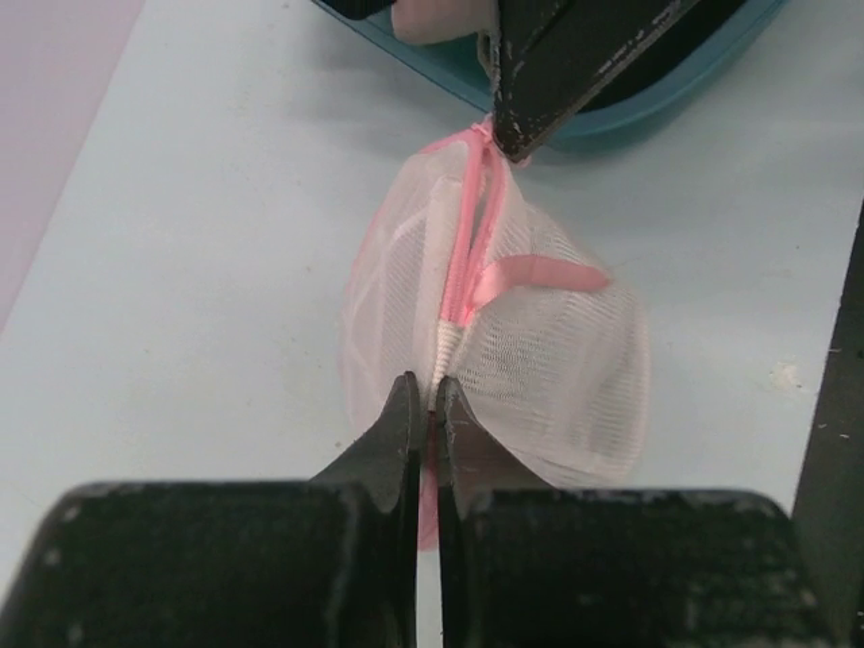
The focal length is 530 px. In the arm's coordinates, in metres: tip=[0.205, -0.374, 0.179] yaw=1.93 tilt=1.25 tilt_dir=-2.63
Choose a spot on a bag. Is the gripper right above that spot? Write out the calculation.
Bag: at (493, 303)
Spot straight below the gripper: (559, 447)
Gap right in the picture ≈ 0.013 m, after correcting for the viewing angle (in raw pixels, the point is left of the landing spot)
Gap up in the picture ≈ 0.031 m
Picture right, in the arm's axes = (cos(yaw), sin(yaw)) = (cos(1.93), sin(1.93)) = (-0.352, 0.936)
Picture up, in the arm's axes = (-sin(yaw), cos(yaw)) = (-0.936, -0.352)
Move = gap right × picture right + gap up × picture up = 0.013 × (-0.352, 0.936) + 0.031 × (-0.936, -0.352) = (-0.034, 0.001) m
New position = tip + move = (0.205, -0.374) + (-0.034, 0.001) = (0.171, -0.373) m
Length of the move = √((-0.034)² + 0.001²) = 0.034 m
Lined up (within 0.02 m)? 0.034 ≥ 0.02, so no
